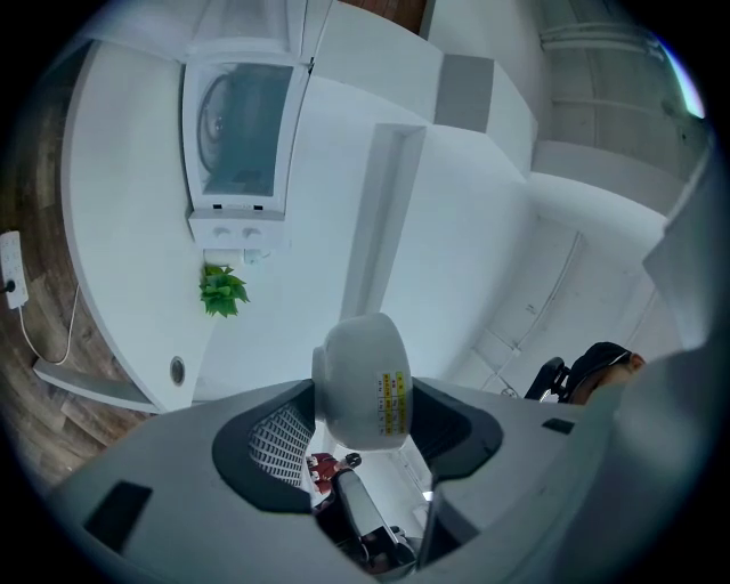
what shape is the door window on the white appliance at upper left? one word rectangular
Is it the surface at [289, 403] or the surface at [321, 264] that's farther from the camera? the surface at [321, 264]
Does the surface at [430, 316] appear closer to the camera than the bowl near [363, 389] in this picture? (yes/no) no
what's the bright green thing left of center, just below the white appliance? It's a small leafy green plant.
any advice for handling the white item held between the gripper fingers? Hold it with a gentle but steady grip and set it down slowly, since it could chip or break if dropped.
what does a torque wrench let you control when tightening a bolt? the tightening torque applied
